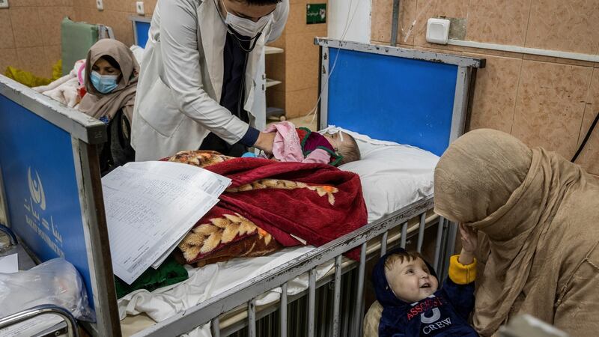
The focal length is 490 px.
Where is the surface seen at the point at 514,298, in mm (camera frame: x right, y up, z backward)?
(599, -363, -1357)

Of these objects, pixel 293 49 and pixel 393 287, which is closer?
pixel 393 287

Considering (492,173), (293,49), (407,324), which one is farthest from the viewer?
(293,49)

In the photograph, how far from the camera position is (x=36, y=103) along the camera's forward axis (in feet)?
3.29

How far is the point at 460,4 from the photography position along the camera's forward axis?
1.93m

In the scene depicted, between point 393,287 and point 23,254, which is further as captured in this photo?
point 393,287

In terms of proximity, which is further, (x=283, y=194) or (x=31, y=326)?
(x=283, y=194)

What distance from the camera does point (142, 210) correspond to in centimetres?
135

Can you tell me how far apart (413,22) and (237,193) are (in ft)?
3.76

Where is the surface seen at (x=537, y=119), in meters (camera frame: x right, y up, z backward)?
(0.90, 0.18, -1.83)

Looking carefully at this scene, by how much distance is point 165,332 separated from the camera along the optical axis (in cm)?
104

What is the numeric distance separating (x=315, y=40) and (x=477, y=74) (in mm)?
806

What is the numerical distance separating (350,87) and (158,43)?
913mm

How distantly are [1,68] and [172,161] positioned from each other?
14.0ft

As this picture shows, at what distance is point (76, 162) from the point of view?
34.9 inches

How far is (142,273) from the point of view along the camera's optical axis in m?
1.25

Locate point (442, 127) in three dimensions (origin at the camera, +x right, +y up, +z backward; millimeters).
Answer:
(608, 173, -2062)

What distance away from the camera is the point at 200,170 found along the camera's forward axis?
59.3 inches

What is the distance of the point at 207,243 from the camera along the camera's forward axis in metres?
1.33

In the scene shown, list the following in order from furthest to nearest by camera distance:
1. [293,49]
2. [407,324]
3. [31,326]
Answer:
[293,49]
[407,324]
[31,326]

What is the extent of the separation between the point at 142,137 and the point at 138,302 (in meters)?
1.12

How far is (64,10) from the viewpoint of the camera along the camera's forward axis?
521cm

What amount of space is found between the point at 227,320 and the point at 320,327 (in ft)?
2.27
